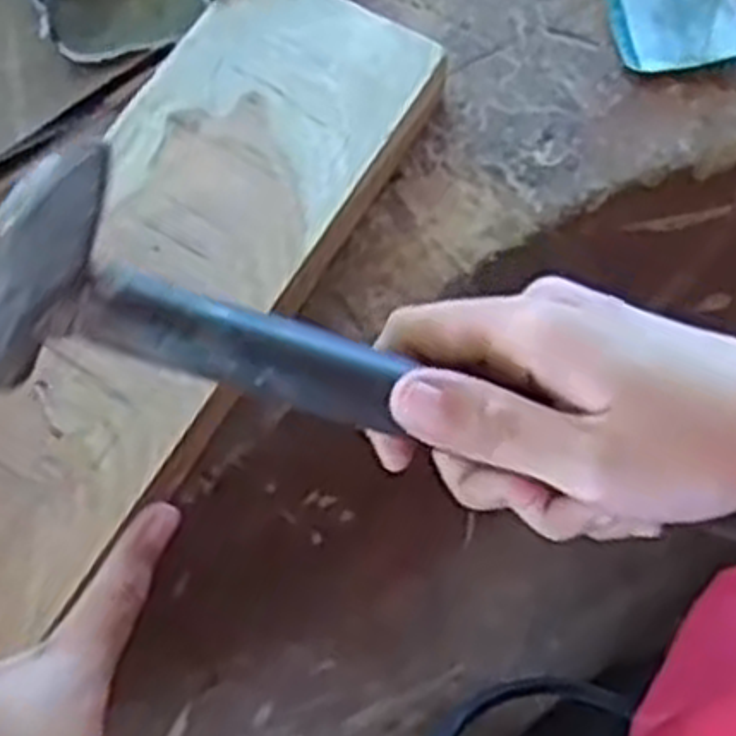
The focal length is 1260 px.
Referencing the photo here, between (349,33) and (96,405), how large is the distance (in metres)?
0.152

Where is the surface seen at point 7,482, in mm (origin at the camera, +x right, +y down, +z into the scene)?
(-101, 31, 366)

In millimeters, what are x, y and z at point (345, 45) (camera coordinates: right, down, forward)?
(-8, -110, 420)

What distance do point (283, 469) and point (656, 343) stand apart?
0.127 metres

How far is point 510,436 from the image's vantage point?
0.323 meters

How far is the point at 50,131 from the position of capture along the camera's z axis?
434 mm

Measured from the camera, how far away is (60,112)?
1.438 feet

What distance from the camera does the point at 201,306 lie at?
1.034 feet

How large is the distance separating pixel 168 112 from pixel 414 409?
14.9cm

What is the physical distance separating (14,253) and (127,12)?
0.196m

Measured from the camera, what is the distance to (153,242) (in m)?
0.394

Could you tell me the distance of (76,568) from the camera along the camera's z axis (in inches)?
14.04

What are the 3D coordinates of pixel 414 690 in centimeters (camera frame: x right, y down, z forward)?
(1.7, 11.5, 47.2)

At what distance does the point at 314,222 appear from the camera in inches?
15.71

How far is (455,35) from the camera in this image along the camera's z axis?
0.455 metres

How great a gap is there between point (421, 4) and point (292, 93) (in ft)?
0.259

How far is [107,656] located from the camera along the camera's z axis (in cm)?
35.0

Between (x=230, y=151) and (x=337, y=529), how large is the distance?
12.7 cm
